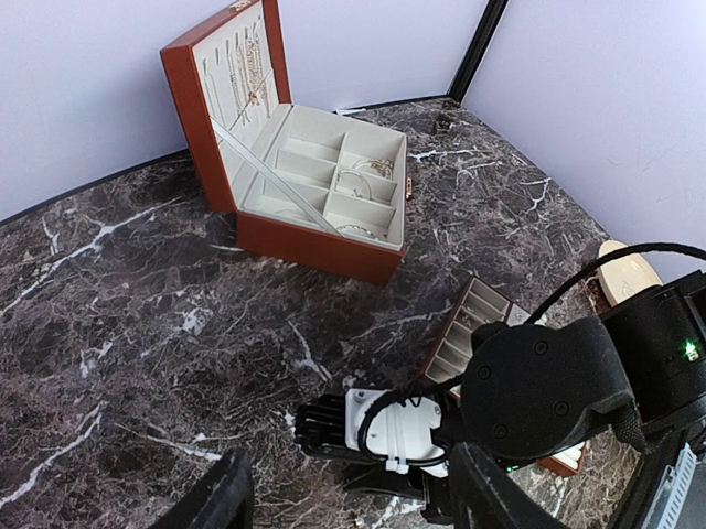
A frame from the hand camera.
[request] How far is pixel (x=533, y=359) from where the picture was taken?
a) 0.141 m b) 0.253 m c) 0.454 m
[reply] a) 0.141 m
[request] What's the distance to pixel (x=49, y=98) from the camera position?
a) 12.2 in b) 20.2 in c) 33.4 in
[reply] a) 12.2 in
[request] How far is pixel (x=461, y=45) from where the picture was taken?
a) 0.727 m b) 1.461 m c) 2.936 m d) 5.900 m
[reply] a) 0.727 m
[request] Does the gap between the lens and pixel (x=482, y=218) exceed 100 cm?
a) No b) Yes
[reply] a) No
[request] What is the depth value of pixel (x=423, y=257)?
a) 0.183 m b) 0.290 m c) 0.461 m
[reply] c) 0.461 m
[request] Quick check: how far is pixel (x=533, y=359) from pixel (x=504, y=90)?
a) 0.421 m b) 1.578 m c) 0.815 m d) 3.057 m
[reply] c) 0.815 m
